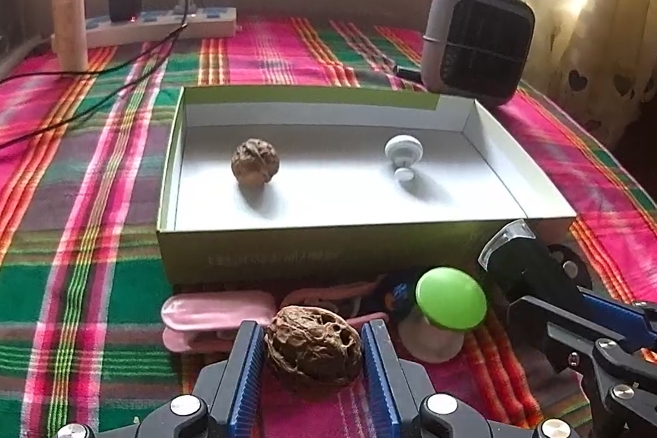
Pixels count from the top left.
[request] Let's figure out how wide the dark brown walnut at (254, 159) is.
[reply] about 2.8 centimetres
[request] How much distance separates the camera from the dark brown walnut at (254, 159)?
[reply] about 21.3 centimetres
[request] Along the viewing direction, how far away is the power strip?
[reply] about 41.1 centimetres
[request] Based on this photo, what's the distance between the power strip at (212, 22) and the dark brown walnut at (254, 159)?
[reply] about 30.9 centimetres
